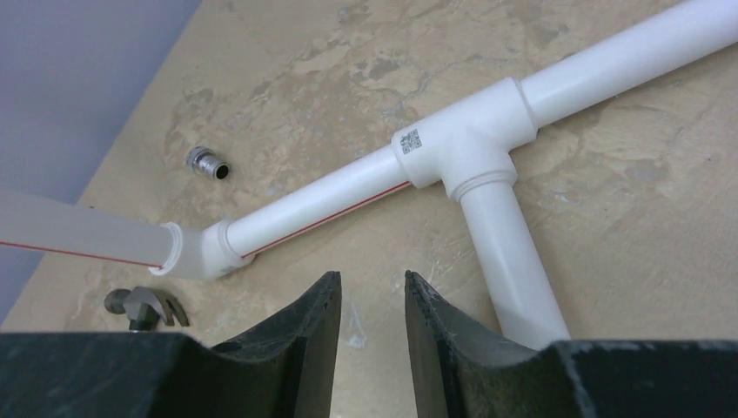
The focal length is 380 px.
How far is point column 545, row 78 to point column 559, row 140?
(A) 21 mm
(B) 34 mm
B
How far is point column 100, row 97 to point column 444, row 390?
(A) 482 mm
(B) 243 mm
A
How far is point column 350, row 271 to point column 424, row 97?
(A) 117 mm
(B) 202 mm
A
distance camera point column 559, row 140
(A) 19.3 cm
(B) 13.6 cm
A
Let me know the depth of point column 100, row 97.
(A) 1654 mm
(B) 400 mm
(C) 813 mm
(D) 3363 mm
B
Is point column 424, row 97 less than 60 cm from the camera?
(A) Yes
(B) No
A
